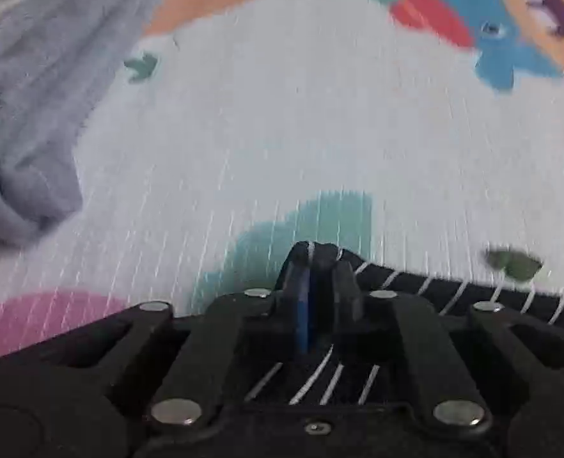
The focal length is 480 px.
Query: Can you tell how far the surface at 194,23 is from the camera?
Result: about 28.5 centimetres
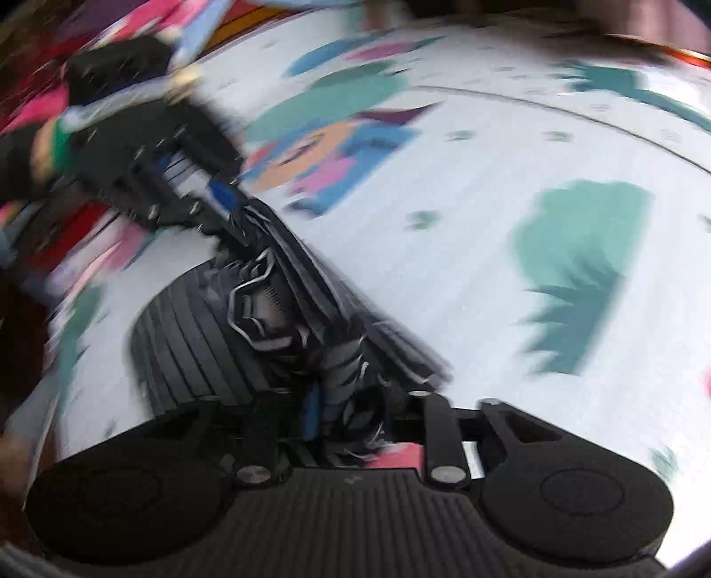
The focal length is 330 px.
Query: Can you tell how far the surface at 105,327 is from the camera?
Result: about 39.6 centimetres
